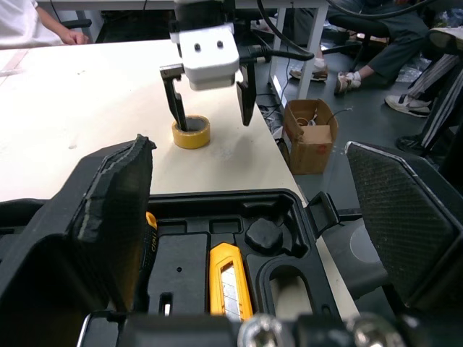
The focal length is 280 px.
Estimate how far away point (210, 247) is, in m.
0.239
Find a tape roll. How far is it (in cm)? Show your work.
Position in the image: (197, 137)
Edges: (172, 132), (210, 132)
Size in pixels = 210 − 172 = 38 px
Actual size ≈ 4.9 cm
Distance from the camera = focal length × actual size ÷ size in pixels = 280 × 4.9 ÷ 38 = 36.1 cm
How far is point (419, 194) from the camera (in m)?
0.064
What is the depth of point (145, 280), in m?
0.212
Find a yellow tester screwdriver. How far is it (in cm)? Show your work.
Position in the image: (230, 300)
Edges: (210, 283), (246, 280)
Size in pixels = √((246 − 210)² + (283 − 280)²) = 36 px
Actual size ≈ 2.7 cm
Distance from the camera = focal length × actual size ÷ size in pixels = 280 × 2.7 ÷ 36 = 21.0 cm
